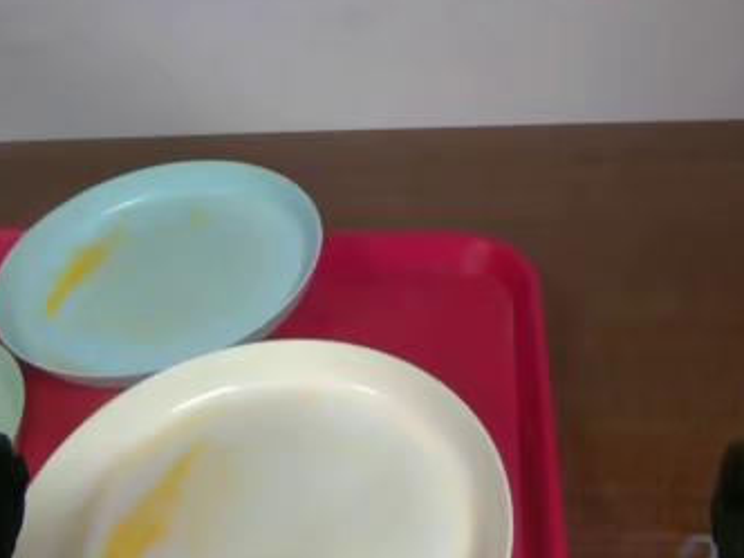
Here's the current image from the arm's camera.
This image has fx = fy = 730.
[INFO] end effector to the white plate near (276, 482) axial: 15.4 cm
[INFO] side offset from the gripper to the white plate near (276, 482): left by 3.7 cm
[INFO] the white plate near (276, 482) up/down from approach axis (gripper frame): down by 15.7 cm
